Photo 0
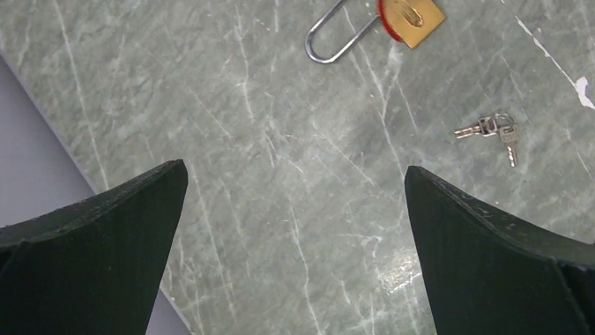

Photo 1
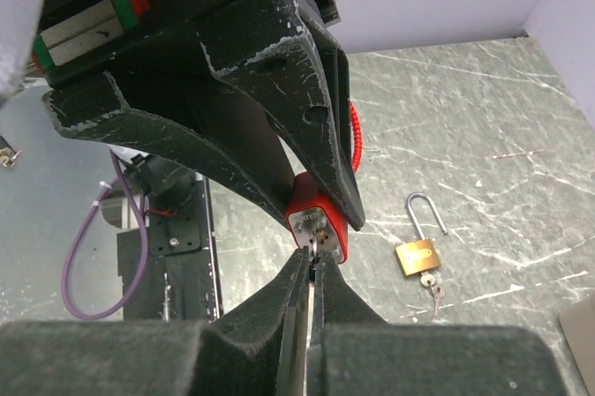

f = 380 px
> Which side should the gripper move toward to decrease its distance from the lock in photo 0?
right
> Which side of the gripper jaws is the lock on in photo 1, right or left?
right
